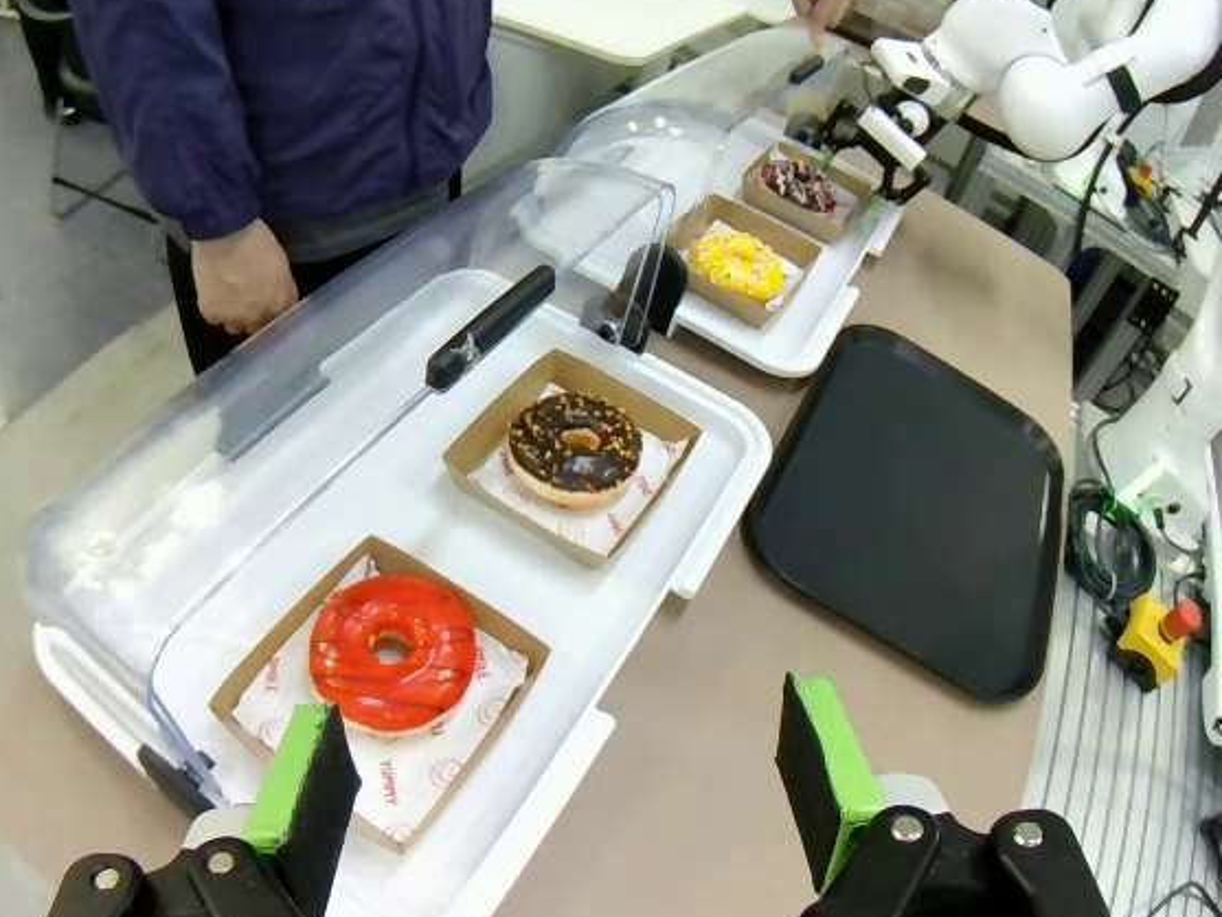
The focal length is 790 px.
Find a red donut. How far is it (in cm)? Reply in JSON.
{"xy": [385, 698], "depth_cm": 40.5}
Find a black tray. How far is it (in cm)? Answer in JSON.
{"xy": [907, 503], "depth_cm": 58.7}
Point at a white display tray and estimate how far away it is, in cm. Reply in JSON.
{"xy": [411, 907], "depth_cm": 36.6}
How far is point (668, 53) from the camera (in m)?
1.042
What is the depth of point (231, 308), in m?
0.581
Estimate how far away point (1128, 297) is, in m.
1.551
